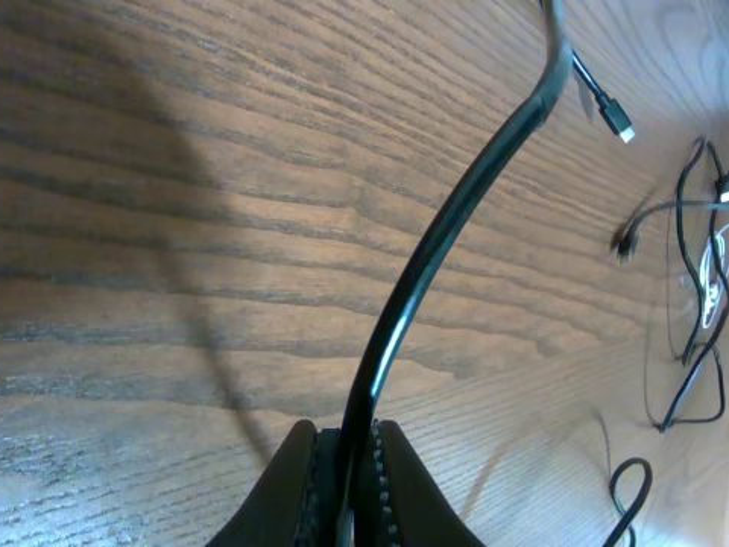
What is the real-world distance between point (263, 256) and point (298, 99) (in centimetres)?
4.8

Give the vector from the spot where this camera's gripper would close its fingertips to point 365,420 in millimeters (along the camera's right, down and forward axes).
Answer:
(5, -8, -7)

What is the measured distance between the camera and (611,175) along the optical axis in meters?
0.34

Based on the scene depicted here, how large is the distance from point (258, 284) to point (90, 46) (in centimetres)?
7.1

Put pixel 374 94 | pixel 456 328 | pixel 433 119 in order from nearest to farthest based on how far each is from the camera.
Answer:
pixel 374 94, pixel 433 119, pixel 456 328

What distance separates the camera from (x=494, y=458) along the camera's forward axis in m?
0.26

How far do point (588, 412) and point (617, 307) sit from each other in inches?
3.20

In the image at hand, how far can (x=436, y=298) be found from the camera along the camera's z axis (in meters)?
0.21

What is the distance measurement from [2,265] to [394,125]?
12.7 cm

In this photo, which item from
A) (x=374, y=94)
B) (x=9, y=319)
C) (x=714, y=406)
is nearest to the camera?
(x=9, y=319)

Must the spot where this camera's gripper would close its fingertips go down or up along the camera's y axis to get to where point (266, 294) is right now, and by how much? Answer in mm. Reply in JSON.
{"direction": "up", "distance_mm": 28}

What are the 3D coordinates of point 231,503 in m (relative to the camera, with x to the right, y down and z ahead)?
(-0.039, 0.067, 0.142)

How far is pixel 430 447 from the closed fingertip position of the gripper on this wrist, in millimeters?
129

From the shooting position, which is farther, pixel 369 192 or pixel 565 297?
pixel 565 297

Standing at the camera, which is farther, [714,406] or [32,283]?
[714,406]

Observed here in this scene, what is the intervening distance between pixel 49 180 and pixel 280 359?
0.08m

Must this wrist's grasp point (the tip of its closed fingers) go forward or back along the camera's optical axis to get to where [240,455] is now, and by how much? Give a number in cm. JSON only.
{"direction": "forward", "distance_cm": 4.8}

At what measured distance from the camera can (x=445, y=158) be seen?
20.1 centimetres

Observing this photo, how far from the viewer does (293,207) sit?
0.15 meters

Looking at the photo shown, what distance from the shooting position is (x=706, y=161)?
537 mm

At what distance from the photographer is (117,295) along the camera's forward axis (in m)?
0.11

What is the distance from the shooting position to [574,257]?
0.31 m

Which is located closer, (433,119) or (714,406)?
(433,119)

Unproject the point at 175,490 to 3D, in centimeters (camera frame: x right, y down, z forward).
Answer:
(-5.0, 5.8, 12.9)

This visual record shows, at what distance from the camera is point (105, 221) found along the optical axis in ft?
0.36

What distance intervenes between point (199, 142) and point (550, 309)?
22.8 centimetres

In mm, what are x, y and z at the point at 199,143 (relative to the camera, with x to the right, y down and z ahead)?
(-42, -33, 125)
